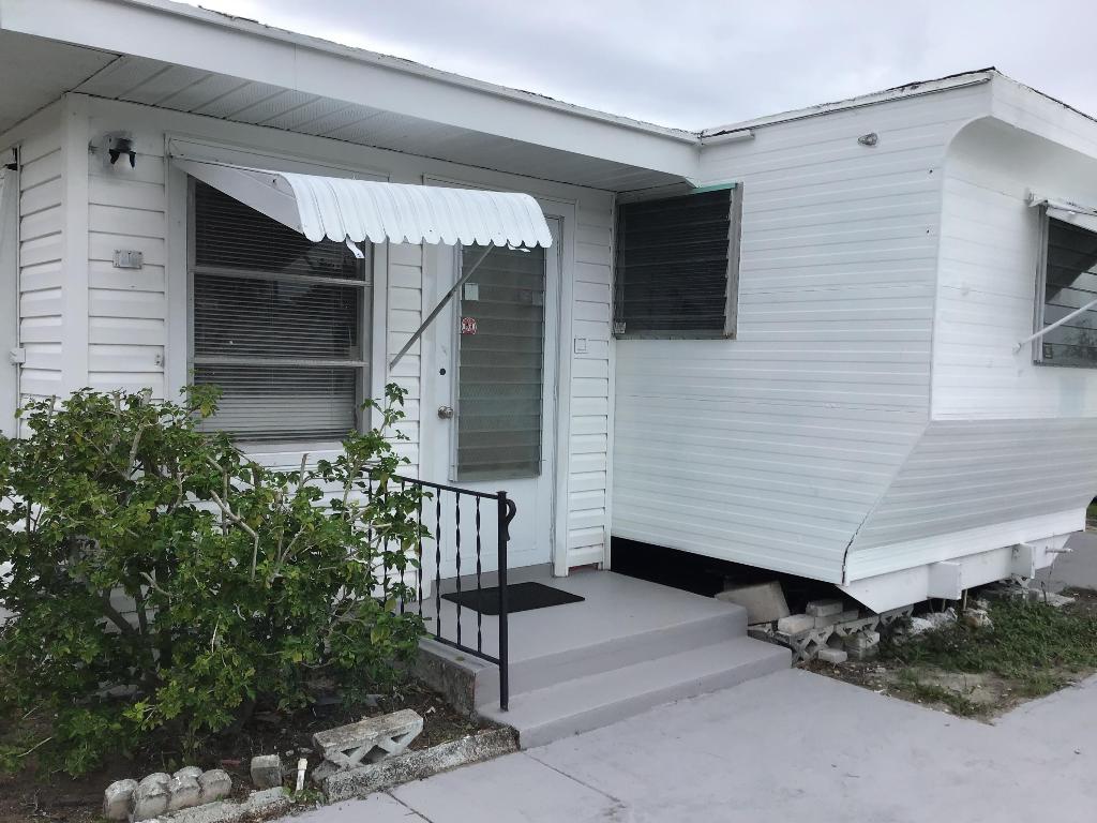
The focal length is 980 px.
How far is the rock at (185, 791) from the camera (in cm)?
324.7
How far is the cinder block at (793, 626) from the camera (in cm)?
517.1
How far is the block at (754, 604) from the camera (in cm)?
536.2
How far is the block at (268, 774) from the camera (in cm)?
344.2
